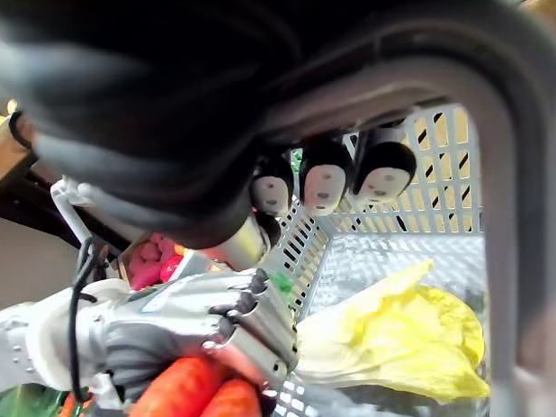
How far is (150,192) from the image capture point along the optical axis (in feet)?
0.207

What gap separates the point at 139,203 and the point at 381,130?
7.8cm

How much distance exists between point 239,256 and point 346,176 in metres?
0.048

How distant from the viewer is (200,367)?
0.154 meters

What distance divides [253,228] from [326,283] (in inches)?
12.70

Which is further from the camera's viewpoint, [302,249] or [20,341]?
[302,249]

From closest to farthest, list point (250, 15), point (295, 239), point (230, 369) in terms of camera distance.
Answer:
point (250, 15) < point (230, 369) < point (295, 239)

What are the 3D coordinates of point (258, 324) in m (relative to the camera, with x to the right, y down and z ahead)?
(-0.012, 0.074, 0.168)

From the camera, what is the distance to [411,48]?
5.1cm

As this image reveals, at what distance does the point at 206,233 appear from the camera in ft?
0.261

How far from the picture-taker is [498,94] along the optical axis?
0.050 meters

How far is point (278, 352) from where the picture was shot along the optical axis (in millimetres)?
174

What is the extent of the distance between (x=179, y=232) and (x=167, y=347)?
0.409 ft

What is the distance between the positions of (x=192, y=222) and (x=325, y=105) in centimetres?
4.5

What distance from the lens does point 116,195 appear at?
6.6 cm

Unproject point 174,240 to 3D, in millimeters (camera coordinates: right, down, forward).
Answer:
(-32, 10, 82)

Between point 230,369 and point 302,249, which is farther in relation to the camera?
point 302,249

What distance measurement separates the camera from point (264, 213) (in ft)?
0.339

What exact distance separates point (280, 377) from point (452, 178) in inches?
9.51

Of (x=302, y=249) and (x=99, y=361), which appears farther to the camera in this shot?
(x=302, y=249)

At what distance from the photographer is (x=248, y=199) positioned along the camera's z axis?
0.284ft

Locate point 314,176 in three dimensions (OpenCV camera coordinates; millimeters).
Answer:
(12, -10, 91)

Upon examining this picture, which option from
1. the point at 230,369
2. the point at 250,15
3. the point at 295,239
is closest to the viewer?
the point at 250,15
